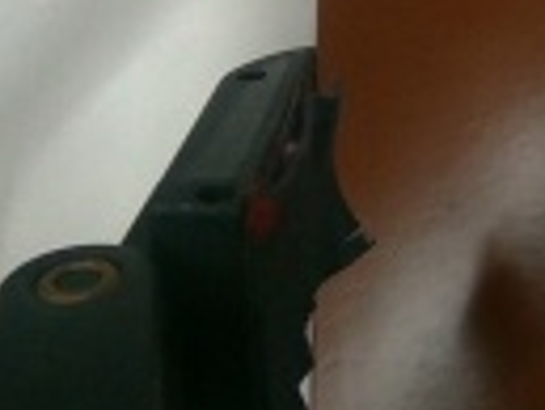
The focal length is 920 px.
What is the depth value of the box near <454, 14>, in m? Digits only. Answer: 0.152
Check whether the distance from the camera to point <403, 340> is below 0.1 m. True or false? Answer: False.
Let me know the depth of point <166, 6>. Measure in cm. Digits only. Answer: 21.8
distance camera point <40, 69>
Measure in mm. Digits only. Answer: 211
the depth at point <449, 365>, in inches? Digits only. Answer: 5.6
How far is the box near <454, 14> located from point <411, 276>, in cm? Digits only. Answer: 4.5
